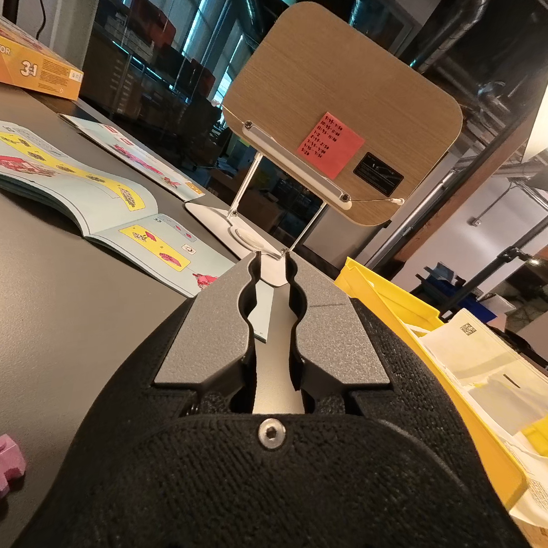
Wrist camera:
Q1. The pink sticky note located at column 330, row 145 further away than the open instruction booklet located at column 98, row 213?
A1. yes

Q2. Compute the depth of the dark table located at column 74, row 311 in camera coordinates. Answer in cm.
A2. 15.0 cm

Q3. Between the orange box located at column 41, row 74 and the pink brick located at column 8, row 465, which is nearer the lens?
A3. the pink brick

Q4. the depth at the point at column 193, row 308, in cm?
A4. 9.0 cm

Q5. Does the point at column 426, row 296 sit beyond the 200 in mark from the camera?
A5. no

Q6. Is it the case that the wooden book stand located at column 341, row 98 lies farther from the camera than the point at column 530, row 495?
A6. yes

